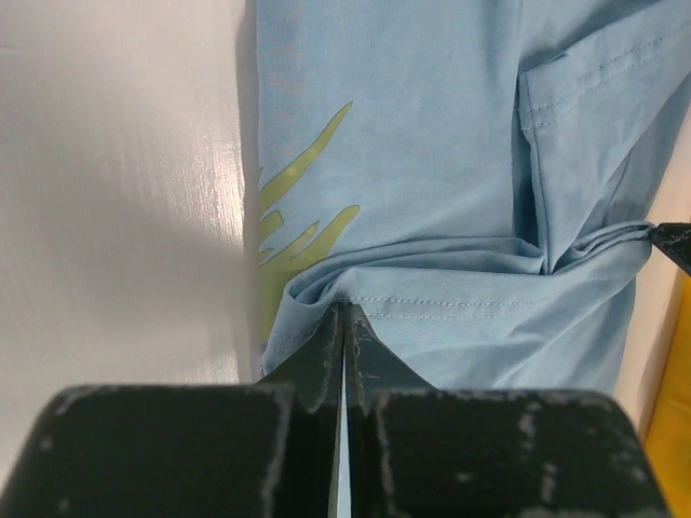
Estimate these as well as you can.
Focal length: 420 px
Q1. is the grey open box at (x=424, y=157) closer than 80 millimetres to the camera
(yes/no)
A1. I can't spot any grey open box.

